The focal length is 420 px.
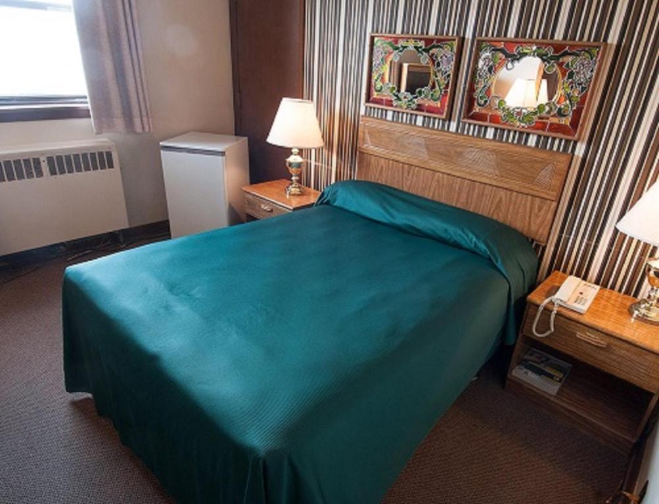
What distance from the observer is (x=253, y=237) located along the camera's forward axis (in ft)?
6.82

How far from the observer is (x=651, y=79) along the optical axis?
1.65 meters

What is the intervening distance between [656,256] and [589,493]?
3.22 ft

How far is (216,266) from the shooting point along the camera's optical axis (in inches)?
69.6

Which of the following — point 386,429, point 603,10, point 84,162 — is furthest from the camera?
point 84,162

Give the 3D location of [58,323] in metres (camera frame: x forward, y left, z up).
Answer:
(2.36, 1.53, -0.41)

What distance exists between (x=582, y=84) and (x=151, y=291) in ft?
6.47

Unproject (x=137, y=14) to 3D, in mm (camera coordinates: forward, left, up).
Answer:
(2854, 1310, 1626)

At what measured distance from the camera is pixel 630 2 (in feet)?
5.36

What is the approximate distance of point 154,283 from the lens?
161 cm

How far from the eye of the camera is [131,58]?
2.86 m

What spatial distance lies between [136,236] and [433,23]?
8.79 feet

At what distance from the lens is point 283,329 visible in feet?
4.54

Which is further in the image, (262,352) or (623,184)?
(623,184)

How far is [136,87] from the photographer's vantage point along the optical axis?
9.62 ft

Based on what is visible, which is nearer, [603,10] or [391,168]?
[603,10]

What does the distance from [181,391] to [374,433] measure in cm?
56

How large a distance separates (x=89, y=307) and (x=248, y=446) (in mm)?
895

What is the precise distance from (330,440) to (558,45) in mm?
1859

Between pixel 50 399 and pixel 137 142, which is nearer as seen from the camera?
pixel 50 399

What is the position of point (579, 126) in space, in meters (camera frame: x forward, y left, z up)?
(1.84, -1.10, 0.56)

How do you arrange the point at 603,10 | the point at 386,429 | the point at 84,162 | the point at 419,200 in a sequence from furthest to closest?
the point at 84,162 → the point at 419,200 → the point at 603,10 → the point at 386,429

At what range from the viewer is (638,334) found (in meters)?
1.60
